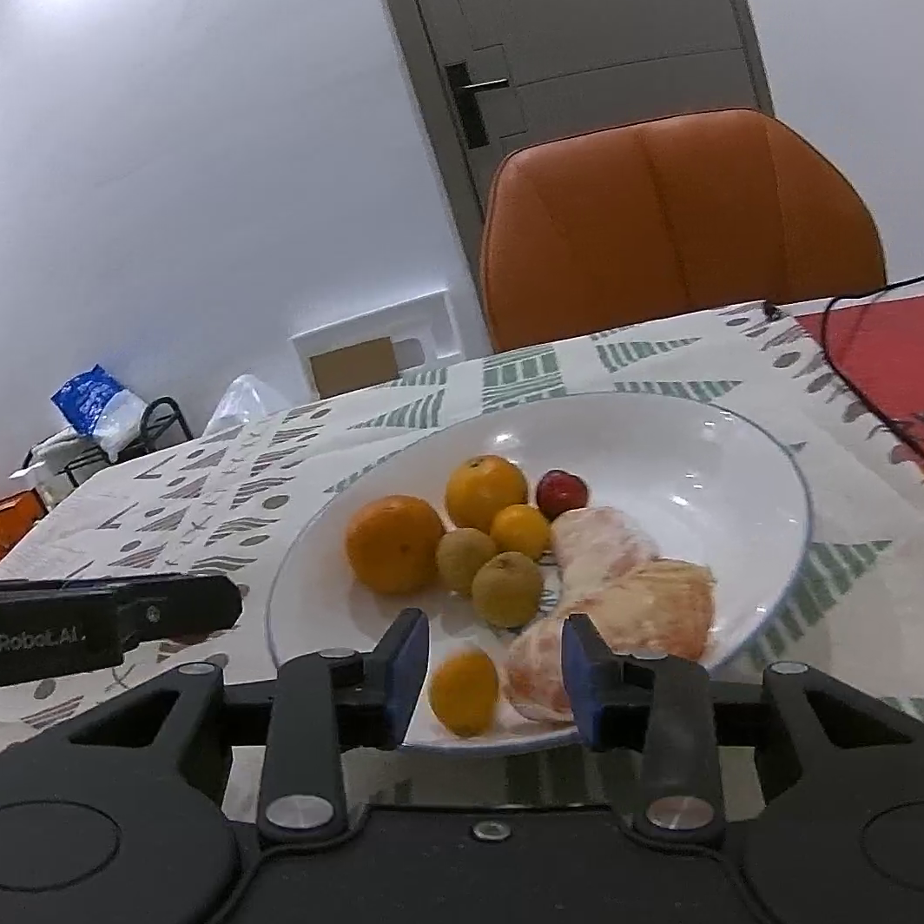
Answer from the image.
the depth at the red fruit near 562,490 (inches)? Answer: about 10.8 in
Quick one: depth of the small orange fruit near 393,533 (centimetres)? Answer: about 26.0 cm
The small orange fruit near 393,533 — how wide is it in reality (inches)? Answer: about 1.5 in
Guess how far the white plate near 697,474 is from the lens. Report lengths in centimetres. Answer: about 25.8 cm
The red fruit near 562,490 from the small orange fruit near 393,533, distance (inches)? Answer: about 2.9 in
